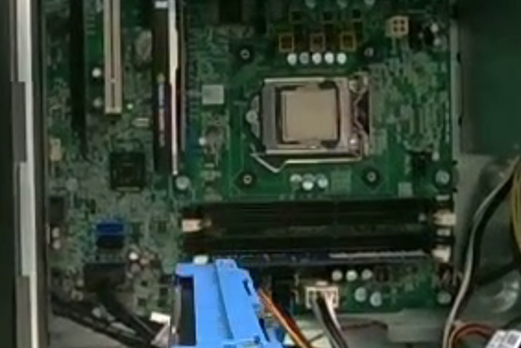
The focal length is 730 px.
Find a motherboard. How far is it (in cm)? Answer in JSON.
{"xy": [246, 99], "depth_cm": 43.7}
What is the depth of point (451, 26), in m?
0.45
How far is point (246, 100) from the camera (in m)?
0.44
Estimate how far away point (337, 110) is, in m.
0.43
